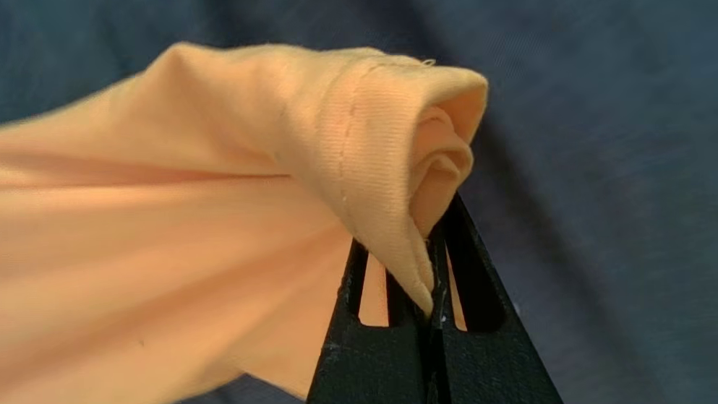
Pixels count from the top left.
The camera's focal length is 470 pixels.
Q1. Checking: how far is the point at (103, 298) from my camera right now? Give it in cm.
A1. 16.7

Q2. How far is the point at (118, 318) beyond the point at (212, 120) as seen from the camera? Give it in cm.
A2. 4.0

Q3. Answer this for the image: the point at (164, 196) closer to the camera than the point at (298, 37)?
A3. Yes.

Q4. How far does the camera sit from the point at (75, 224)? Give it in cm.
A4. 16.0

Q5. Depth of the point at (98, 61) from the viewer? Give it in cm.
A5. 17.3

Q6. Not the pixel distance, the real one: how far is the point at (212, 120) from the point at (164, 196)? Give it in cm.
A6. 3.7

